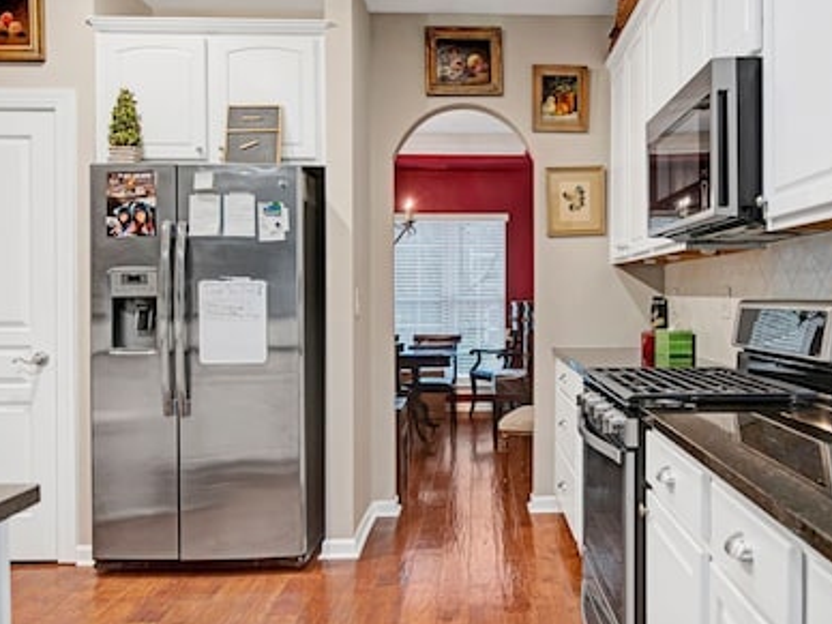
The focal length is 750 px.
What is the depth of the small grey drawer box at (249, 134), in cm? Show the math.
Edges: (253, 105), (253, 163)
Real span ≈ 26.9 cm
Span in pixels = 163 - 105 = 58 px
Depth = focal length · real span / span in pixels = 750 · 26.9 / 58 = 347.8 cm
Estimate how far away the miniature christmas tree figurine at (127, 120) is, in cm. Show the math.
Edges: (122, 87), (126, 161)
Real span ≈ 33.0 cm
Span in pixels = √((126 - 122)² + (161 - 87)²) = 74 px
Depth = focal length · real span / span in pixels = 750 · 33.0 / 74 = 334.5 cm
